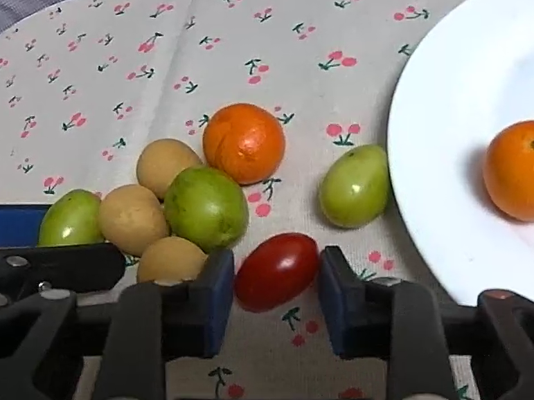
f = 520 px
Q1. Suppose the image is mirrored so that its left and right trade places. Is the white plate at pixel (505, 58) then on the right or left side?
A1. left

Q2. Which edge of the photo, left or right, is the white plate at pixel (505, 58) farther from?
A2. left

